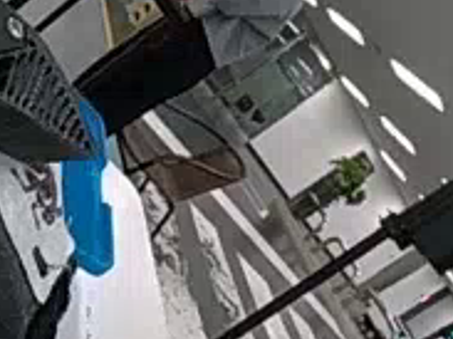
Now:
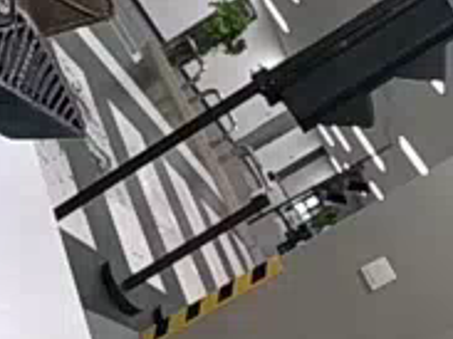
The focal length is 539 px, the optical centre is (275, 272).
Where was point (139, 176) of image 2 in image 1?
[266, 326]
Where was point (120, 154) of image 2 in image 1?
[247, 304]
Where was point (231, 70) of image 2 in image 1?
[352, 219]
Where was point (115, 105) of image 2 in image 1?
[243, 256]
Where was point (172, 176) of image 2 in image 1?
[296, 323]
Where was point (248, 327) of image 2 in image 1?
out of view
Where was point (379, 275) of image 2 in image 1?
out of view
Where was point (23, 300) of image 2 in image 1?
out of view
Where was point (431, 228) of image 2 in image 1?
out of view
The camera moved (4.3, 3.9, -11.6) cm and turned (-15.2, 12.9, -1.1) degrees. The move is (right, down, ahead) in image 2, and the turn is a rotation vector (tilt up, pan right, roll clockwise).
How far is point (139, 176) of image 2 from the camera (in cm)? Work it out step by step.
Same point in image 1: (266, 326)
Lens distortion: small
With the camera's turn undone = (266, 326) rotated by (15.2, -12.9, 1.1) degrees = (141, 179)
Parallax in y = 179 - 176 = 3 px, too small to triangulate
Depth by eye ≈ 437.1 cm
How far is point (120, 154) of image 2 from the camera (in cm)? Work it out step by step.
Same point in image 1: (247, 304)
Lens distortion: small
With the camera's turn undone = (247, 304) rotated by (15.2, -12.9, 1.1) degrees = (120, 155)
Parallax in y = 155 - 154 = 1 px, too small to triangulate
Depth by eye ≈ 431.4 cm
